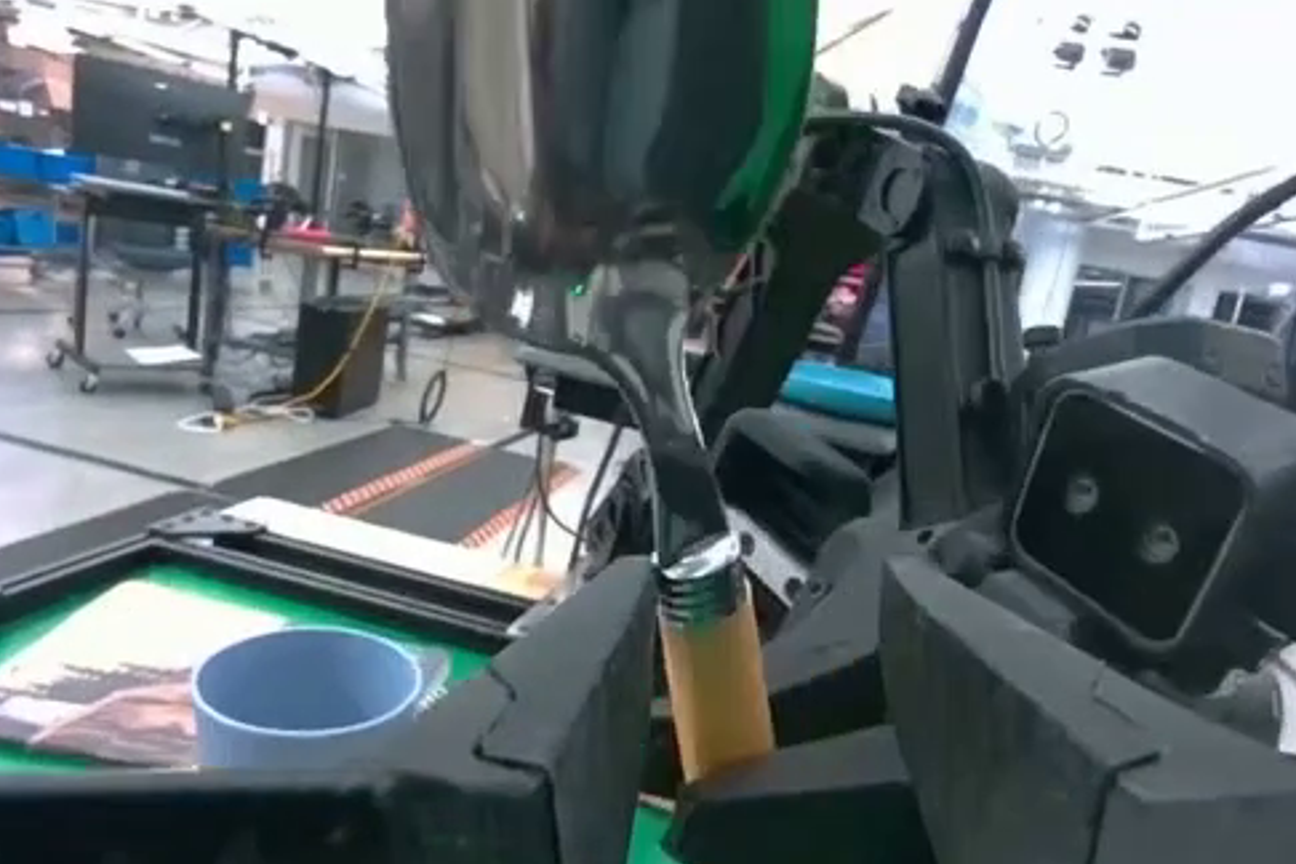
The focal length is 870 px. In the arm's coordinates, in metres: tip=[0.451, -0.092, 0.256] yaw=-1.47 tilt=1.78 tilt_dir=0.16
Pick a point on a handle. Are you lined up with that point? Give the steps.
Handle: pixel (710, 689)
Where the gripper would land if lowered straight down: below the image
Gap right in the image: about -0.002 m
Gap up in the image: about 0.016 m
Image right, in the arm's axes = (cos(yaw), sin(yaw)) = (cos(-1.47), sin(-1.47)) = (0.101, -0.995)
Image up, in the arm's axes = (-sin(yaw), cos(yaw)) = (0.995, 0.101)
Move = gap right * image right + gap up * image up = -0.002 * (0.101, -0.995) + 0.016 * (0.995, 0.101) = (0.016, 0.004) m
Target = tip + move = (0.451, -0.092) + (0.016, 0.004) = (0.467, -0.088) m
Length of the move = sqrt(0.016^2 + 0.004^2) = 0.016 m
Lined up (within 0.02 m)? 0.016 < 0.02, so yes
